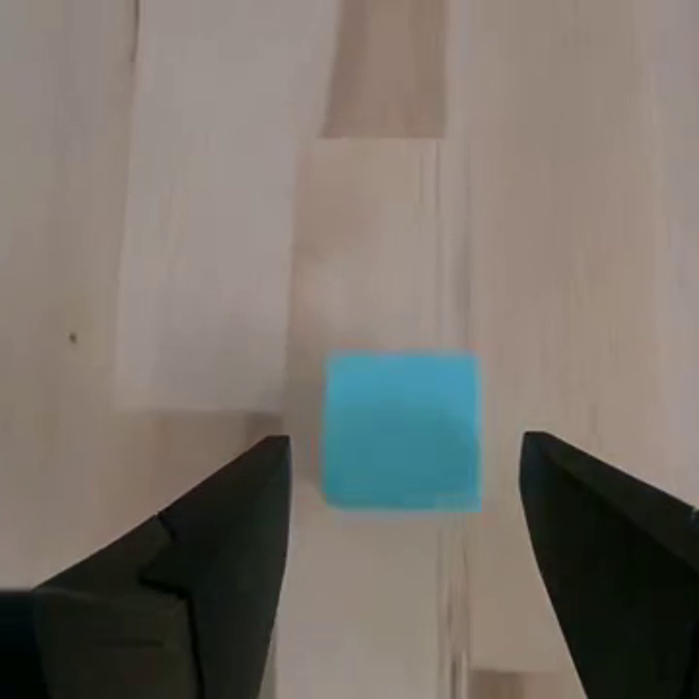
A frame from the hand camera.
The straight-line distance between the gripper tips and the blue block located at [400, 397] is 0.015 meters.
